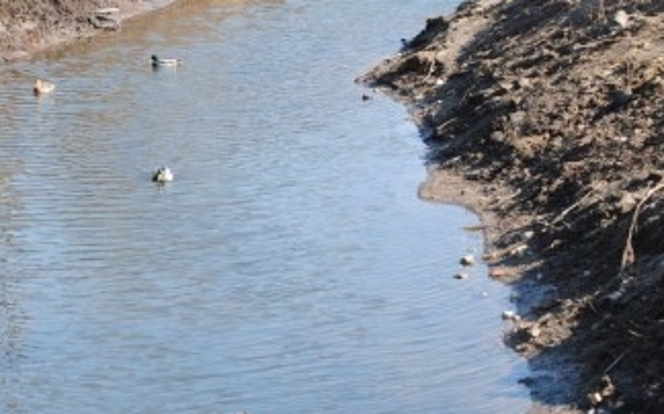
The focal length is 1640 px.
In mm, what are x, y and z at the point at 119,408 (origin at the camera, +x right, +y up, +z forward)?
(-1316, -1252, 10118)

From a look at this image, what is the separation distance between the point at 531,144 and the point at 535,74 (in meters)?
2.02

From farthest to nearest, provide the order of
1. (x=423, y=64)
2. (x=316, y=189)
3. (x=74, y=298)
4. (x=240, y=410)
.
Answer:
(x=423, y=64) → (x=316, y=189) → (x=74, y=298) → (x=240, y=410)

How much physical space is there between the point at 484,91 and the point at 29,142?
15.6ft

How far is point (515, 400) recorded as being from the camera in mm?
10198

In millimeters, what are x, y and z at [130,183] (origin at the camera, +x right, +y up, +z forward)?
(-1897, 223, 15411)

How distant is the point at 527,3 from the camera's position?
20806 millimetres

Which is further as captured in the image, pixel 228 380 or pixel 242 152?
pixel 242 152

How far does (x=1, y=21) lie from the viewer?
2150cm

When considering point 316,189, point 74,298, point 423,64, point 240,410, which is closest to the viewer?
point 240,410

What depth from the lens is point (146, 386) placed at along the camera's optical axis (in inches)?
412

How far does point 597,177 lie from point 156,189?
163 inches

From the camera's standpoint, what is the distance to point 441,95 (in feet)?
61.0

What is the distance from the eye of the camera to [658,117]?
46.3ft

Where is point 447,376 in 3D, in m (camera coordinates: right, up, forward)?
(0.75, -1.10, 10.66)

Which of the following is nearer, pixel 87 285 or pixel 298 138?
pixel 87 285

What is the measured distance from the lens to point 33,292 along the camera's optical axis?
40.6 feet

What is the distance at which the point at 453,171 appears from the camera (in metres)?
15.8

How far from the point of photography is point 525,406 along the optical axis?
1010 centimetres

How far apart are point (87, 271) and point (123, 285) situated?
54 centimetres

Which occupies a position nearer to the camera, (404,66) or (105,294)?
(105,294)

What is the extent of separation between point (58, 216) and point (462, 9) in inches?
373

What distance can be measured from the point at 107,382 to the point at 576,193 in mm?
4641
